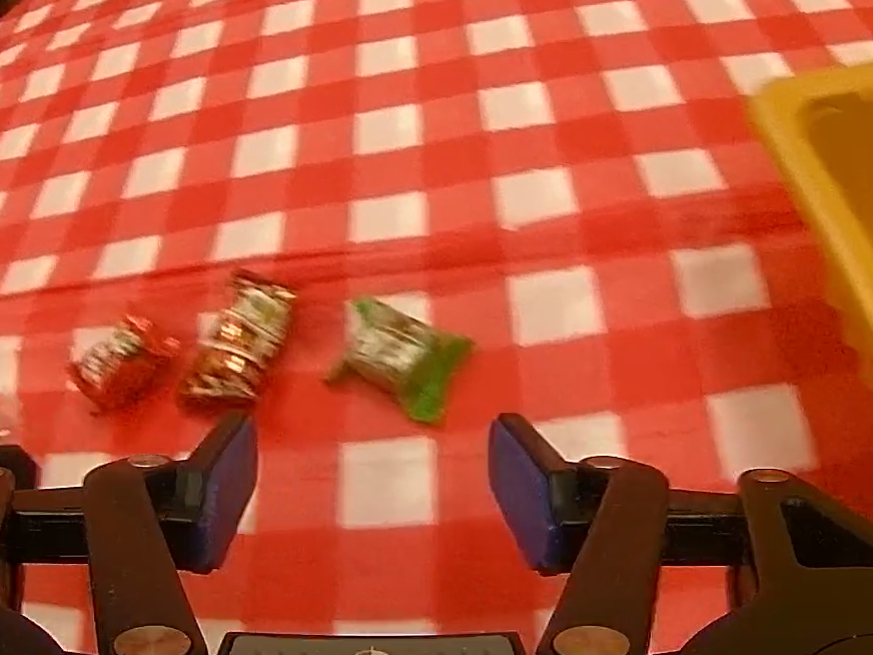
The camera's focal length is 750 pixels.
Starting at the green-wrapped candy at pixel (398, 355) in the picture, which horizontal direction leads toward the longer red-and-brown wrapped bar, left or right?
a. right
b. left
b

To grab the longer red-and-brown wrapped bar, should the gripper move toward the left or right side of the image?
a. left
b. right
a

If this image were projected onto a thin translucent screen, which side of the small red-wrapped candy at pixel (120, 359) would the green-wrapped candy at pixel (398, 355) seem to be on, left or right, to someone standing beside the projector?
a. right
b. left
a

